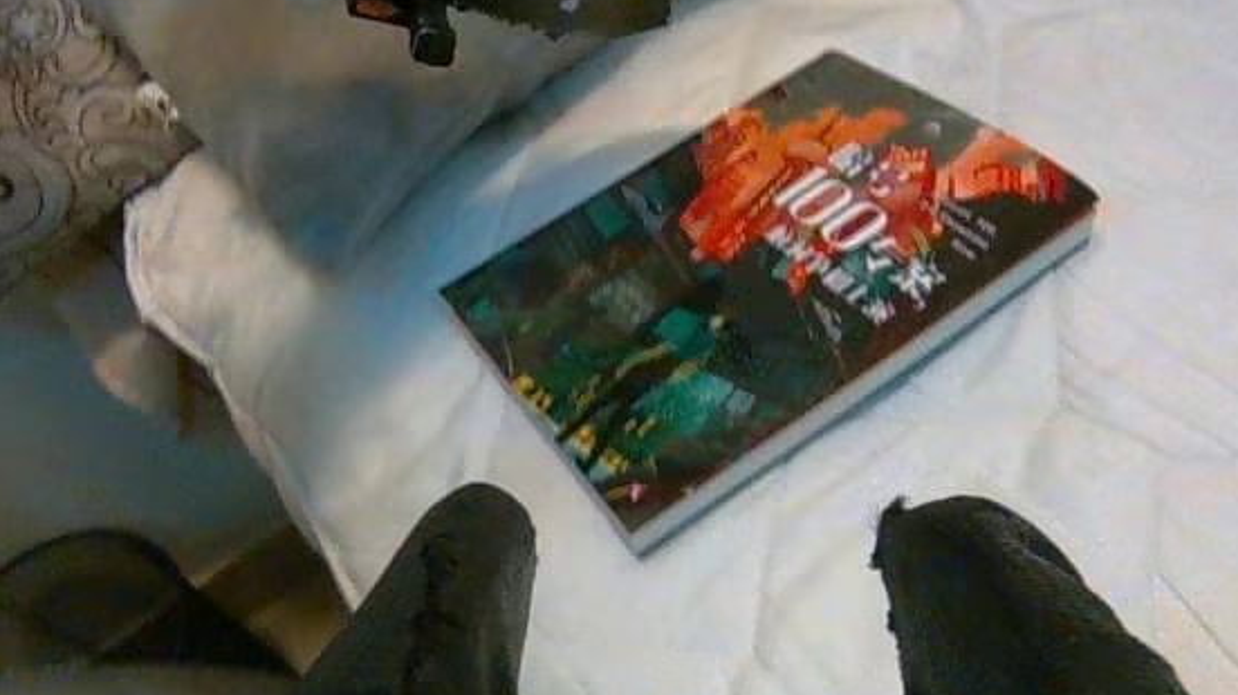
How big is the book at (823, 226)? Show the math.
Actual span ≈ 21.2 cm
Opposite edges: (538, 424), (979, 119)
Apparent span = √((979 - 538)² + (424 - 119)²) = 536 px
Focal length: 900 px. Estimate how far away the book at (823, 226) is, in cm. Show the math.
Distance from the camera = focal length · actual span / apparent span = 900 · 21.2 / 536 = 35.6 cm
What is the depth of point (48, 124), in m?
0.470
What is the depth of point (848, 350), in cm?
31.1
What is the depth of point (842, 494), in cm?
30.0
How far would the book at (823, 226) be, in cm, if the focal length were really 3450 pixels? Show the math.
Distance from the camera = focal length · actual span / apparent span = 3450 · 21.2 / 536 = 136.5 cm
